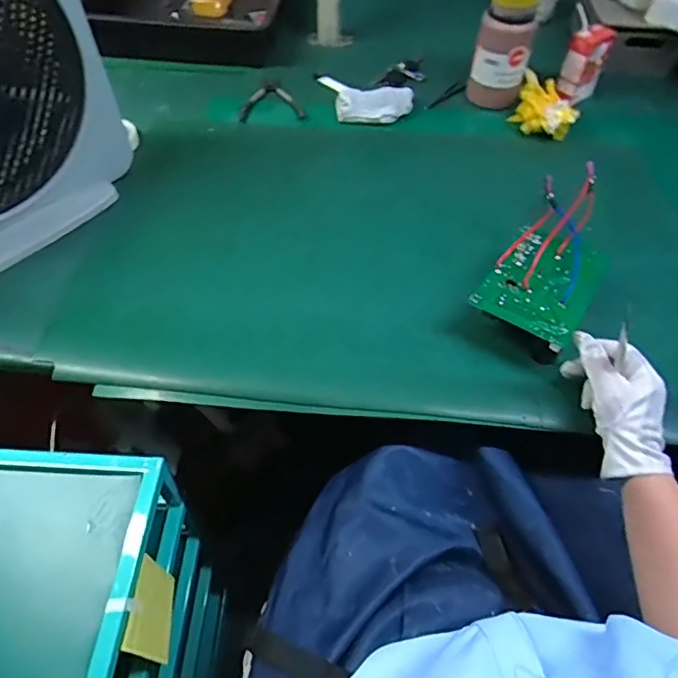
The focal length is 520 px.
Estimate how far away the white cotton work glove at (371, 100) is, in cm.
87.9
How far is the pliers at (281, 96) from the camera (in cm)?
87.6
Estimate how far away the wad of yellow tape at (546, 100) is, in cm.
83.3
